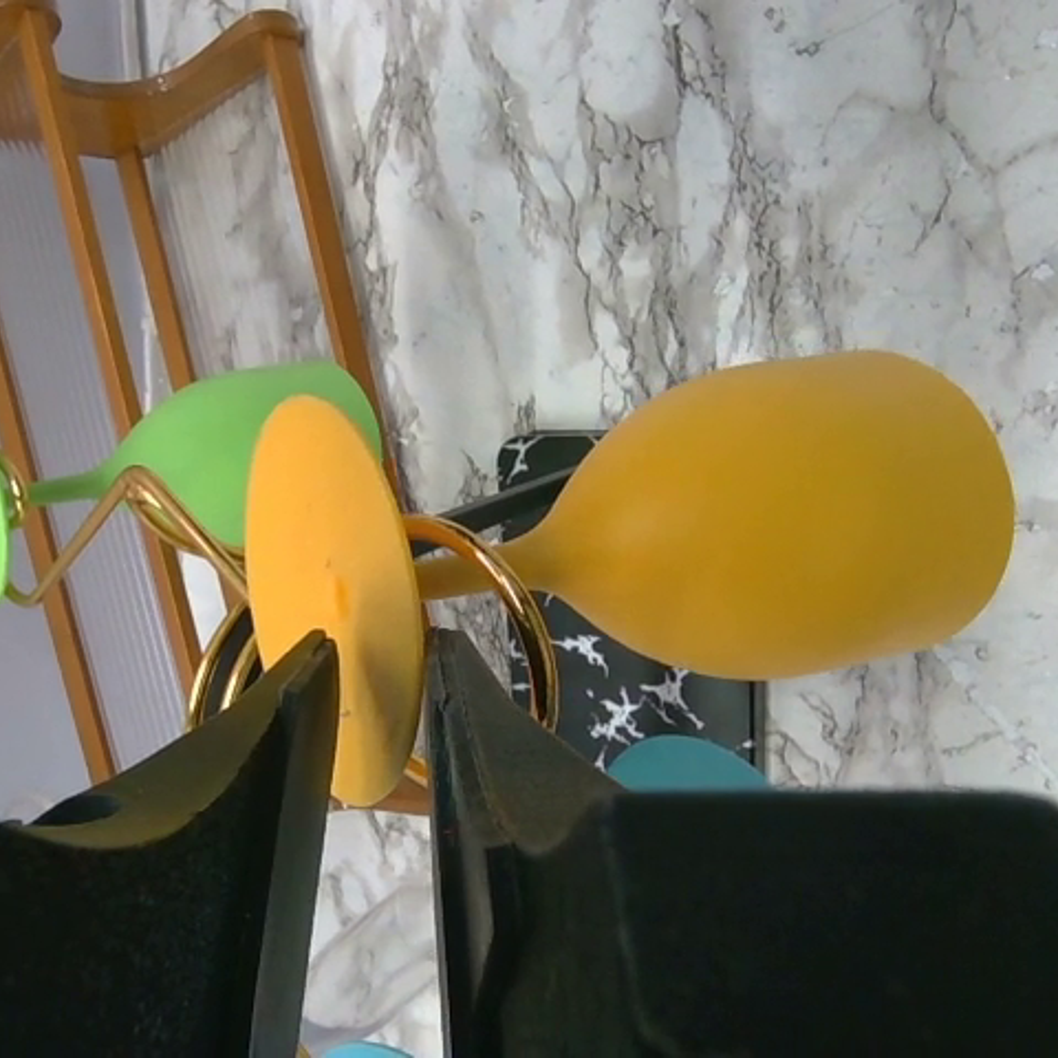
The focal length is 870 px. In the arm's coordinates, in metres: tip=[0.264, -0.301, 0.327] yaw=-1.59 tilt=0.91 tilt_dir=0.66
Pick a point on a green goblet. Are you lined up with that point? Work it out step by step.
Green goblet: pixel (190, 450)
Where the gripper would land if lowered straight down: (380, 647)
Gap right in the picture ≈ -0.188 m
Gap up in the picture ≈ 0.012 m
Picture right, in the arm's axes = (cos(yaw), sin(yaw)) = (cos(-1.59), sin(-1.59)) = (-0.019, -1.000)
Picture up, in the arm's axes = (-sin(yaw), cos(yaw)) = (1.000, -0.019)
Move = gap right · picture right + gap up · picture up = -0.188 · (-0.019, -1.000) + 0.012 · (1.000, -0.019) = (0.016, 0.188) m
Goal = tip + move = (0.264, -0.301) + (0.016, 0.188) = (0.280, -0.113) m
Distance to move = √(0.016² + 0.188²) = 0.189 m
Lined up (within 0.02 m)? 0.189 ≥ 0.02, so no
